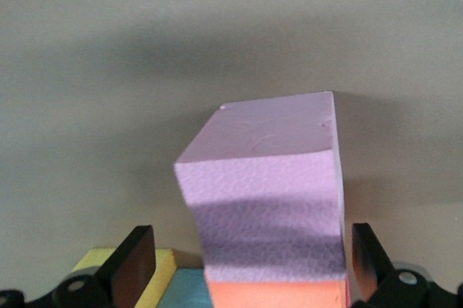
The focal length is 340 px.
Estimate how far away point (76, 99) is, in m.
0.198
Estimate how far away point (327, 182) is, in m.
0.118
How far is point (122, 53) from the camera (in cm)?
18.2
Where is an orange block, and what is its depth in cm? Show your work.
Position in the image: (323, 296)
Edge pixels: (211, 296), (347, 296)
Size in pixels = 347 − 211 = 136 px
Real size ≈ 6.0 cm
Distance from the camera = focal length × real size ÷ size in pixels = 340 × 6.0 ÷ 136 = 15.0 cm
